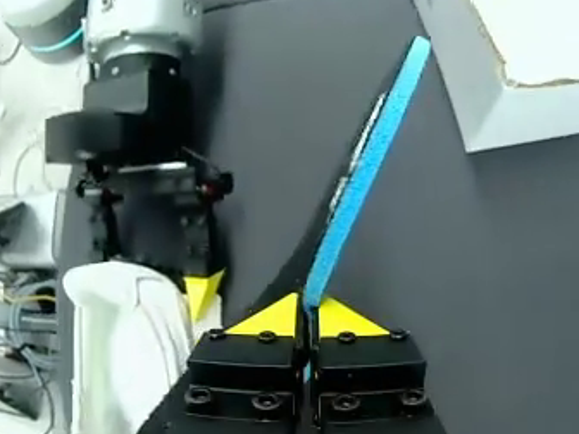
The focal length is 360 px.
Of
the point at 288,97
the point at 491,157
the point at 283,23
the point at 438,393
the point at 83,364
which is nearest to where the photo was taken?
the point at 83,364

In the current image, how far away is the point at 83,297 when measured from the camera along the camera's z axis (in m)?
0.204

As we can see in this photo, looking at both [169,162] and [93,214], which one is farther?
[93,214]

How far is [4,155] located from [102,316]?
190.3 cm

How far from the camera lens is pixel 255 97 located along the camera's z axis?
329 millimetres

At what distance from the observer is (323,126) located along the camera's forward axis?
0.308 meters

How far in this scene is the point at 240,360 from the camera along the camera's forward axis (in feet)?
0.270

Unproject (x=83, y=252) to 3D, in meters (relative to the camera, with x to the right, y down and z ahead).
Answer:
(-0.209, 0.042, 0.330)

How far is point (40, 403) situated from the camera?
2.445 ft

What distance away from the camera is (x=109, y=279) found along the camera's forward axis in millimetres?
206

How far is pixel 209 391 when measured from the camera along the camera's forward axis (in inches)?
2.97

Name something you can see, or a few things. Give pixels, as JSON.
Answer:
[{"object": "insole", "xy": [369, 148]}]

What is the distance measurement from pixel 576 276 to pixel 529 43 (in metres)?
0.191

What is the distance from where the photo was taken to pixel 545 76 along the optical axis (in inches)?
6.91

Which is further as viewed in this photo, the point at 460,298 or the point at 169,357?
the point at 460,298

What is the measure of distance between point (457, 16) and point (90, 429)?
398 mm

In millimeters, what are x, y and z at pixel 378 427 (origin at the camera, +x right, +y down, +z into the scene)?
(18, 46, 67)

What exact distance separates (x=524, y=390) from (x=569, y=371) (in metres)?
0.044
